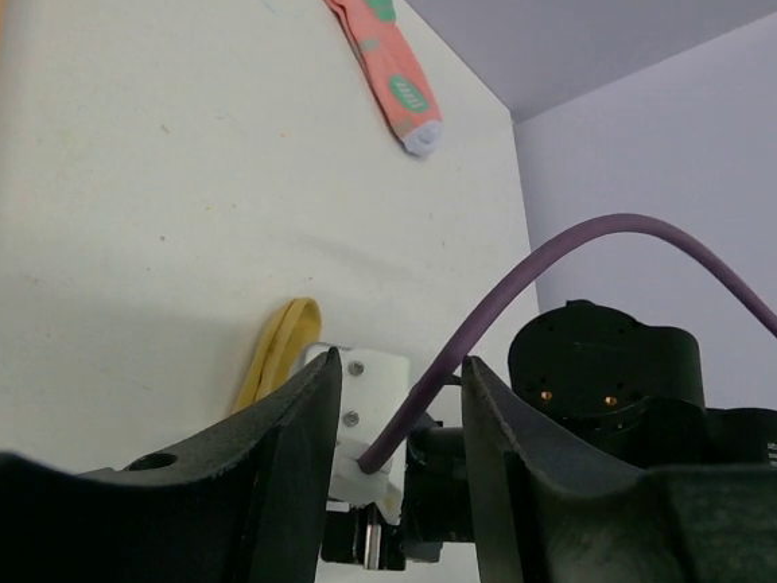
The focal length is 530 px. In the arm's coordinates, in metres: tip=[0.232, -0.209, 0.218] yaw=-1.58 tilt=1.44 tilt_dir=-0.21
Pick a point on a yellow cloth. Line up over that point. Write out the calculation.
Yellow cloth: at (292, 329)
Where the gripper would land: (55, 437)
Error right in the image ≈ 0.122 m
Error up in the image ≈ 0.095 m
Image right, in the arm's axes = (cos(yaw), sin(yaw)) = (cos(-1.58), sin(-1.58)) = (-0.009, -1.000)
Image up, in the arm's axes = (-sin(yaw), cos(yaw)) = (1.000, -0.009)
Move = error right × image right + error up × image up = 0.122 × (-0.009, -1.000) + 0.095 × (1.000, -0.009) = (0.094, -0.123) m
Goal = tip + move = (0.232, -0.209) + (0.094, -0.123) = (0.326, -0.332) m
Distance to move = √(0.094² + (-0.123)²) = 0.155 m
Lined up to begin with (within 0.02 m)? 0.155 ≥ 0.02, so no
